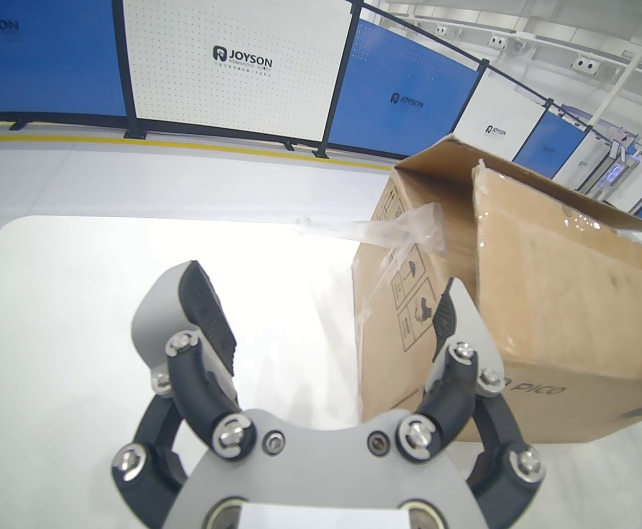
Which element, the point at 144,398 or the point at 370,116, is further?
the point at 370,116

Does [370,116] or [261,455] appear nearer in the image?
[261,455]

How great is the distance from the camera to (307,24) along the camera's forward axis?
1.691 m

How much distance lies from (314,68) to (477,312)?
7.796 feet

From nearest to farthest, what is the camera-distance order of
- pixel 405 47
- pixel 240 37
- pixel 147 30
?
pixel 147 30, pixel 240 37, pixel 405 47

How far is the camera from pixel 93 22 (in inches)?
51.15

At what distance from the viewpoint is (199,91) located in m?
1.766

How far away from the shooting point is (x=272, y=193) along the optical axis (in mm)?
1699

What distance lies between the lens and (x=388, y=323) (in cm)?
22.6

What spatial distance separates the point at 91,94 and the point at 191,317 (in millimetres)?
2348

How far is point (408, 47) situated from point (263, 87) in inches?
48.83

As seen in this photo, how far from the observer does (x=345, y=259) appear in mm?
406

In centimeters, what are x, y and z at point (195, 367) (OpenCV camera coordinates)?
(-3.8, 3.1, 7.4)

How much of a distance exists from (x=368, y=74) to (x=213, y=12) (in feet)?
3.961

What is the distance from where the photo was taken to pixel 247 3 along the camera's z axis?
1513 millimetres

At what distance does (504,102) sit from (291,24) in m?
2.419

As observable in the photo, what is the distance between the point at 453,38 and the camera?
16.265 feet

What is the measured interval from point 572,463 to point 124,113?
2.545 meters

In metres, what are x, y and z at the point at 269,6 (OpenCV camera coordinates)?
(-0.340, -1.695, 1.558)

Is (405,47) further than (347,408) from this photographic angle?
Yes

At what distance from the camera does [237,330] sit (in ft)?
0.893

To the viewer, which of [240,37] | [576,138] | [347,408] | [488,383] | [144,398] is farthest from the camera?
[576,138]

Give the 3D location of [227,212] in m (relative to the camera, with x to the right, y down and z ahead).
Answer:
(-0.533, -0.301, 1.434)
